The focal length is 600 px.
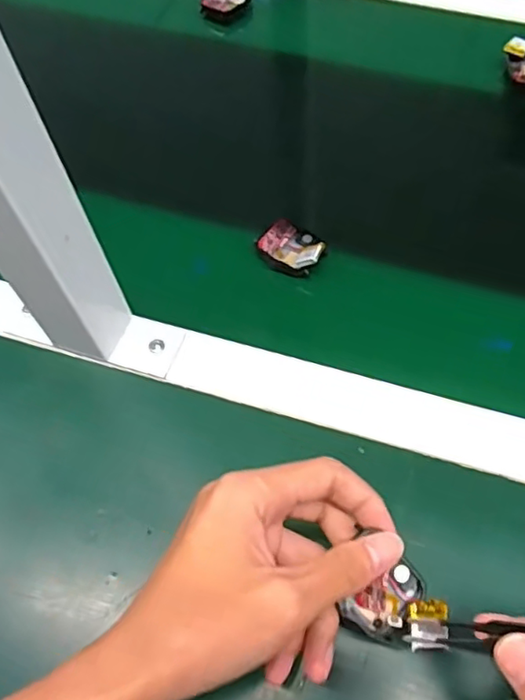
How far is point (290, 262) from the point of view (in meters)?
0.44

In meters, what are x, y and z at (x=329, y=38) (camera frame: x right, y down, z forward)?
(0.070, -0.313, 0.631)

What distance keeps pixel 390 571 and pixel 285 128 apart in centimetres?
61.2

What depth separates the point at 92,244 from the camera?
0.35m

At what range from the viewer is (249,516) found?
0.25 m

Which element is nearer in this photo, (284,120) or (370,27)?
(370,27)

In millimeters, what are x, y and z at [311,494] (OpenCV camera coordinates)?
(23, 67, 271)

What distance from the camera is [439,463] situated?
35.1 cm

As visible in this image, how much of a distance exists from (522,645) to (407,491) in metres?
0.14

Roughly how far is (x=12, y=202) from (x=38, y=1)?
316mm

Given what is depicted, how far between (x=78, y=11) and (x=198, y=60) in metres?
0.14

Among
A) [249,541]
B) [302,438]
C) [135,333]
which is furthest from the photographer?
[135,333]

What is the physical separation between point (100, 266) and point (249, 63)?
0.42 meters

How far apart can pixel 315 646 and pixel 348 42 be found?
0.58 meters

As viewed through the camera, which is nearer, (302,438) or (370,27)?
(302,438)

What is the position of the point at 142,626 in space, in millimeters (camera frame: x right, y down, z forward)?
(-47, 110, 233)

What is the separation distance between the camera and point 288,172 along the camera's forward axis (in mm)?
793

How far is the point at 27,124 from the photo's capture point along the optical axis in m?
0.28

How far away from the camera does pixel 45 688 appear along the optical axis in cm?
23.1

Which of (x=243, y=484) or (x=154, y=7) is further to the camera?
(x=154, y=7)

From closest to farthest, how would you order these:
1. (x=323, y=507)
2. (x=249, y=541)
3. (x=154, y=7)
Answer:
(x=249, y=541) → (x=323, y=507) → (x=154, y=7)

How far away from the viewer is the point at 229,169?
0.75 metres

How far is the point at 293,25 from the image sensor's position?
0.64m
